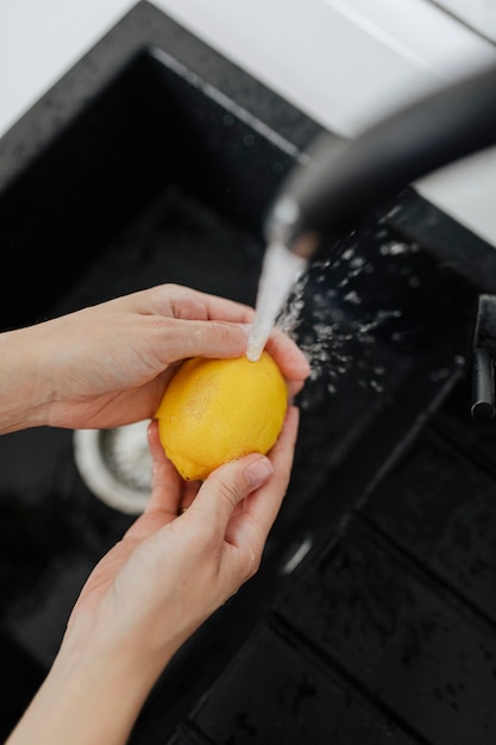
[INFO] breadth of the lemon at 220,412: 5.9 cm
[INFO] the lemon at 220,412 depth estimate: 54.3 cm
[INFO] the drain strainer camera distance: 69.0 cm
